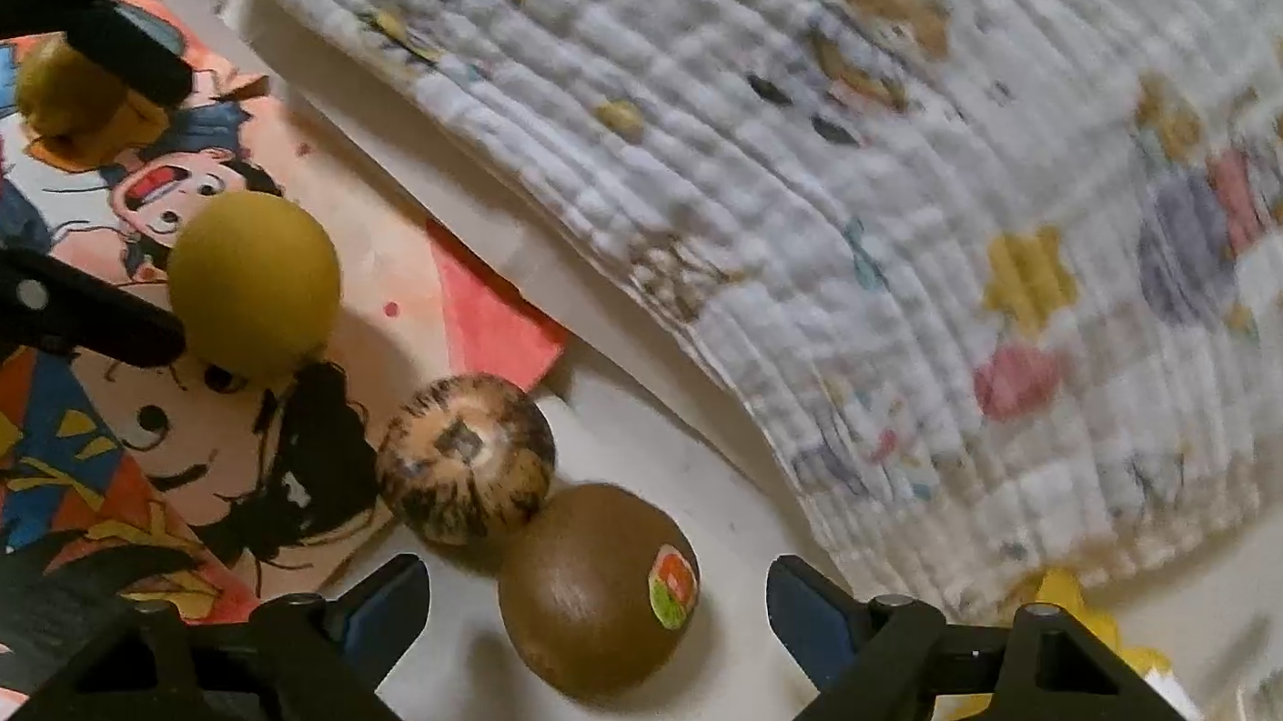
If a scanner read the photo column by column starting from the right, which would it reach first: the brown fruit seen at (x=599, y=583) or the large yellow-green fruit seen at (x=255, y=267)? the brown fruit
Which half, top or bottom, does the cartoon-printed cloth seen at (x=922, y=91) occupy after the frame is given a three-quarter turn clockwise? top
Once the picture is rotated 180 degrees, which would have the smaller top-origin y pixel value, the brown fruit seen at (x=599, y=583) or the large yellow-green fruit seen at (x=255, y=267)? the brown fruit
